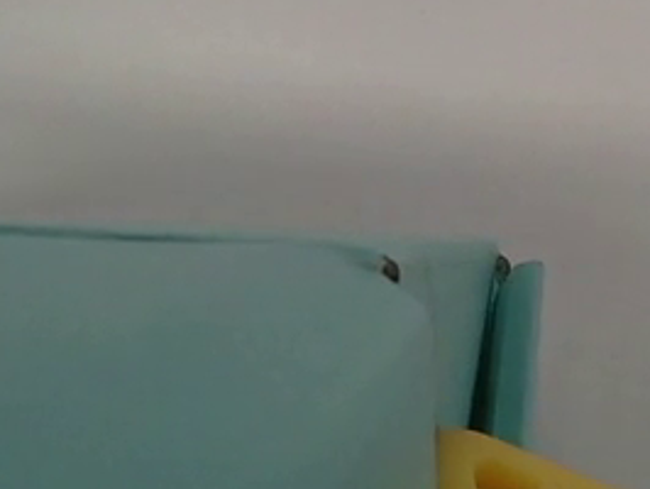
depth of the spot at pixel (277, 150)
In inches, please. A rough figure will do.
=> 8 in
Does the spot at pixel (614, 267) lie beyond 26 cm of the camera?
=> No
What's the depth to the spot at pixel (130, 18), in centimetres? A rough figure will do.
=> 24 cm
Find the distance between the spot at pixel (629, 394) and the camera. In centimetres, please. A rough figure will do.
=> 17 cm
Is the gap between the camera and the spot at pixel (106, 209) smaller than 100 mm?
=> No
